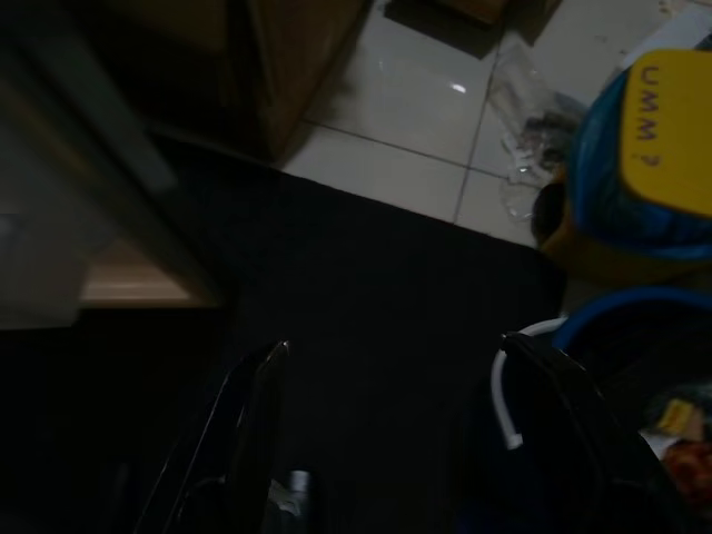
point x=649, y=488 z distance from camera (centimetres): 6.2
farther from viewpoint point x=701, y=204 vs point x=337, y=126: point x=337, y=126
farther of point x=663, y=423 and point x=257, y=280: point x=257, y=280
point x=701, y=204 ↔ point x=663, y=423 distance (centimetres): 16.5
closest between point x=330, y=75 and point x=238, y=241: point x=238, y=241
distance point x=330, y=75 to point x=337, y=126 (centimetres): 8.4
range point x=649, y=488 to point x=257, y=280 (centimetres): 46.1
